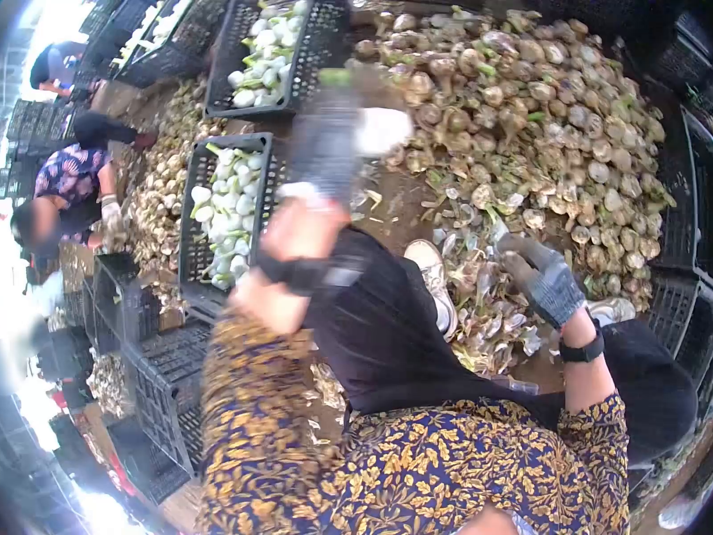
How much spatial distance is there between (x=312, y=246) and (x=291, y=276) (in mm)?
31

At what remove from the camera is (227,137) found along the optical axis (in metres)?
0.556

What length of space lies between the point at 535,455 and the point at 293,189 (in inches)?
12.79

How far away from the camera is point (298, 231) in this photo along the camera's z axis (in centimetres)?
20.5

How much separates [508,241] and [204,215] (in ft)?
2.277

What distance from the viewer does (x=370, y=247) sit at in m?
0.363

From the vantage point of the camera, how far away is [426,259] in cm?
61.9

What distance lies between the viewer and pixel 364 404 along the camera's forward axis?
36.5 centimetres

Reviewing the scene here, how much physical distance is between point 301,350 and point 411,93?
0.596 metres

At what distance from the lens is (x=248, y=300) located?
0.224 m

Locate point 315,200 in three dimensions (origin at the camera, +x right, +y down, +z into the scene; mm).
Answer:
(-30, -49, 196)

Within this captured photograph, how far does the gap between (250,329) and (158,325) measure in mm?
1276

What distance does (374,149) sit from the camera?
0.681 ft

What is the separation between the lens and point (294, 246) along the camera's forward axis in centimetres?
21.1

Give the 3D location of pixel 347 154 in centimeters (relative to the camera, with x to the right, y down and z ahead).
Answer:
(-0.7, -8.4, 19.0)

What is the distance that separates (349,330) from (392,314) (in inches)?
2.25

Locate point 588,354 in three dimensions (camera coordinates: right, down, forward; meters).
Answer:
(0.252, 0.095, 0.205)

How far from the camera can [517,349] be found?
605 mm
